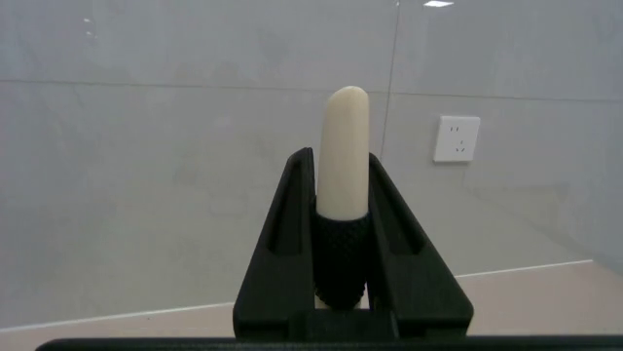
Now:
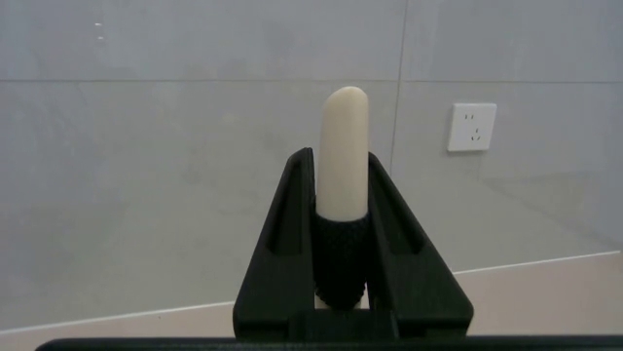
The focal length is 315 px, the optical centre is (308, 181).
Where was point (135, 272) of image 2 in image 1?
[124, 273]
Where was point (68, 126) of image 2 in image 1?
[61, 126]
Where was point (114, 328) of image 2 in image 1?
[100, 329]
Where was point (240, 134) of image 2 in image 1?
[234, 139]
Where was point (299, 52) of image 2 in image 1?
[293, 61]
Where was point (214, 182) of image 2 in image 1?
[206, 186]
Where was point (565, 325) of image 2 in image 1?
[540, 330]
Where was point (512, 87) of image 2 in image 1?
[496, 101]
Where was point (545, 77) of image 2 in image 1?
[527, 93]
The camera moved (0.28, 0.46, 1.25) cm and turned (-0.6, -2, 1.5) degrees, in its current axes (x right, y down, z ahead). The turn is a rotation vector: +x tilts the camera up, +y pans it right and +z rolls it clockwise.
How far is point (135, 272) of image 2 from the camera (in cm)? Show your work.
Same point in image 1: (124, 273)
Lens distortion: small
Corrected for the turn = (124, 273) rotated by (0.6, 2, -1.5) degrees = (141, 272)
Disparity in x = 141 - 135 = 6 px, too small to triangulate
Estimated depth ≈ 51.2 cm
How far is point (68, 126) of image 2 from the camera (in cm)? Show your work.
Same point in image 1: (61, 126)
Lens distortion: small
Corrected for the turn = (61, 126) rotated by (0.6, 2, -1.5) degrees = (77, 130)
Disparity in x = 77 - 68 = 9 px, too small to triangulate
Estimated depth ≈ 42.0 cm
